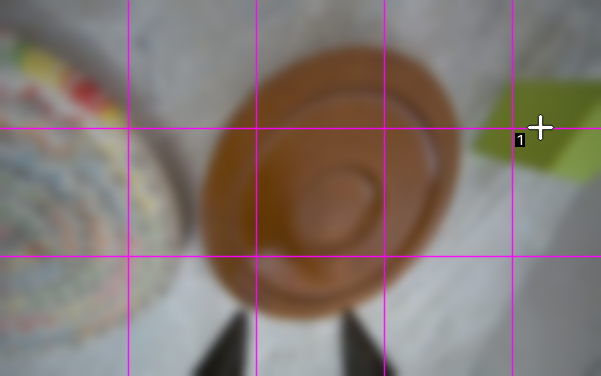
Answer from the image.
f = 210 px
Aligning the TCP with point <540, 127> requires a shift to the right.
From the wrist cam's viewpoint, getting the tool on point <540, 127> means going up.
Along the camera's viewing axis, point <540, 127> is 8.3 centimetres out.
